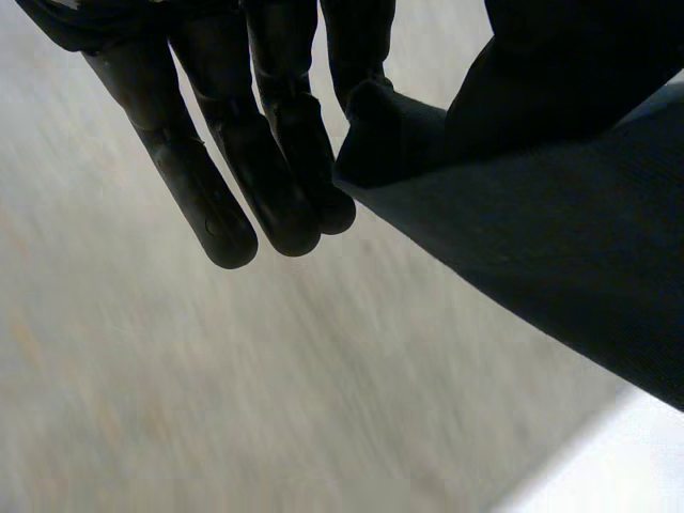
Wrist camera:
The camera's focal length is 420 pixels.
Is it point x=288, y=419 or point x=392, y=262 that's closer to the camera? Tell me briefly. point x=288, y=419
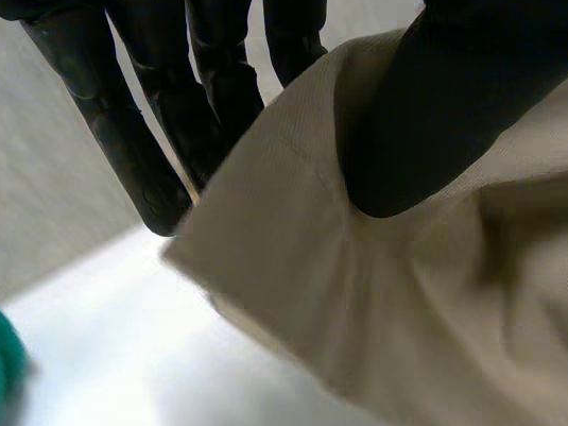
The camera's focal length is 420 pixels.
Is it point x=57, y=420 or point x=55, y=335 that's closer to the camera? Tell me briefly. point x=57, y=420
